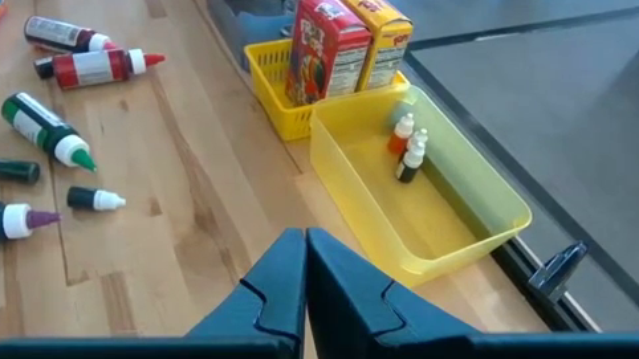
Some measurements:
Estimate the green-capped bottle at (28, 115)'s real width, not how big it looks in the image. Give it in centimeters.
Approximately 3.1 cm
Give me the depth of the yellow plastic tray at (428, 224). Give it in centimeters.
Approximately 41.1 cm
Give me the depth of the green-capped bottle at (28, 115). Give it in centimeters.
Approximately 40.2 cm
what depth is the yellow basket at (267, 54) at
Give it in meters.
Approximately 0.481 m
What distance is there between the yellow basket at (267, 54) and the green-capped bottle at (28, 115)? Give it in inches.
Approximately 9.8 in
